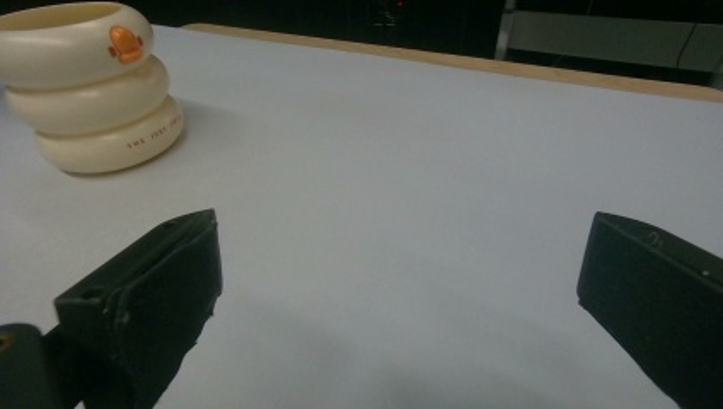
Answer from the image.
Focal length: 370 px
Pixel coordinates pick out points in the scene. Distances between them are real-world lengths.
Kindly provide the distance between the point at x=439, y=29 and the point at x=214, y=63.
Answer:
1537 millimeters
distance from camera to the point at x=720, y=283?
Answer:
61 millimeters
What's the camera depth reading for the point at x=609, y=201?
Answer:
229 millimeters
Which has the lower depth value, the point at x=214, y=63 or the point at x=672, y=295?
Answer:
the point at x=672, y=295
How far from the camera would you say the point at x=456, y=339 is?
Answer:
164 millimeters
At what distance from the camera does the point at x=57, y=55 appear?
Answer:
219 millimeters
